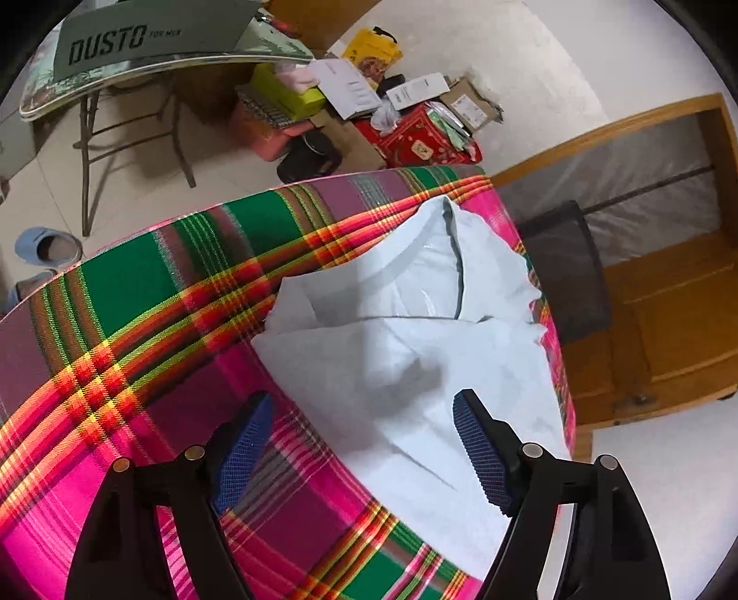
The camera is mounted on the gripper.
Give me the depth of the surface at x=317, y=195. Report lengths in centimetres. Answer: 16.4 centimetres.
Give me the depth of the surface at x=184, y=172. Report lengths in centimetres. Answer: 71.9 centimetres.
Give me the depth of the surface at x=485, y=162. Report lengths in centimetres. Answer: 100.7 centimetres.
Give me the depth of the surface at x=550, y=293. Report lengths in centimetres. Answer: 75.4 centimetres.
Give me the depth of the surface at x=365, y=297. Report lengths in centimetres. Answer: 16.5 centimetres.
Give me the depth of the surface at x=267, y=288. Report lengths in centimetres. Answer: 12.7 centimetres.
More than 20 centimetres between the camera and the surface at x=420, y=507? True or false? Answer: False.
